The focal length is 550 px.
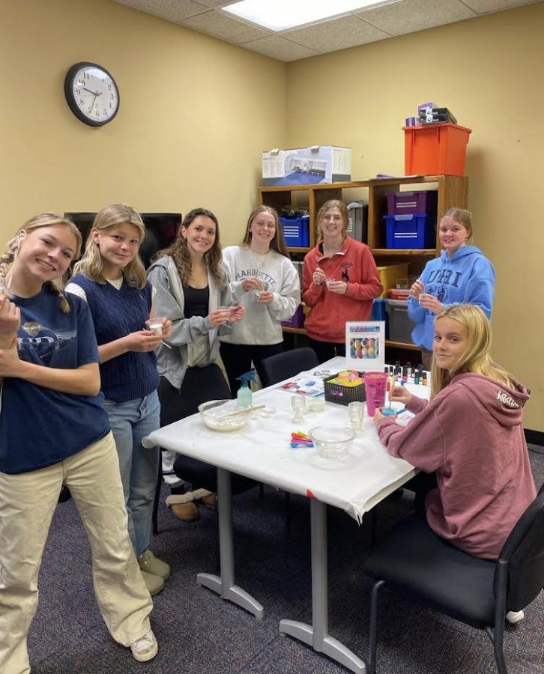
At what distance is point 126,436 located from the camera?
2.10 m

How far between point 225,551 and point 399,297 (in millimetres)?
2382

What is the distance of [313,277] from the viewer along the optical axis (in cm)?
347

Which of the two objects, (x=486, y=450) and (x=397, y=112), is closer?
(x=486, y=450)

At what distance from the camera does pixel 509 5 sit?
3553mm

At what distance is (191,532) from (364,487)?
4.54 feet

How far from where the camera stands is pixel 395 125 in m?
4.25

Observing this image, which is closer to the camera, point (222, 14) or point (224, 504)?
point (224, 504)

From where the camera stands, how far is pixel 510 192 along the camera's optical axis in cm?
381

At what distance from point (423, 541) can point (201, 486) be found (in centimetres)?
99

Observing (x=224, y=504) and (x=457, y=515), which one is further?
(x=224, y=504)

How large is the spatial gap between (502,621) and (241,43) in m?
4.18

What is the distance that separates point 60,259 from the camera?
1.62m

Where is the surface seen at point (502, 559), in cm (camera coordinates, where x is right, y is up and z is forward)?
(64, -61, 153)

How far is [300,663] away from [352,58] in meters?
4.20

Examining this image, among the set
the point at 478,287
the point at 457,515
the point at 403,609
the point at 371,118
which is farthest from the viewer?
the point at 371,118

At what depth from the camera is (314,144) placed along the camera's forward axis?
475 cm

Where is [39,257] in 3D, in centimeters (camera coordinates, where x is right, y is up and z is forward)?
(-67, 23, 159)

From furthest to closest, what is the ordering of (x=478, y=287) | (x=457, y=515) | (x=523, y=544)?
(x=478, y=287) > (x=457, y=515) > (x=523, y=544)

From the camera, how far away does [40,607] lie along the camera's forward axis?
2.24 meters

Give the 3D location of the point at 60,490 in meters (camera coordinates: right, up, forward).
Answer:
(-0.67, -0.48, 1.75)

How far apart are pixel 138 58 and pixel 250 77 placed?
3.68ft

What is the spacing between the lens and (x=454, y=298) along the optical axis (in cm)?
314
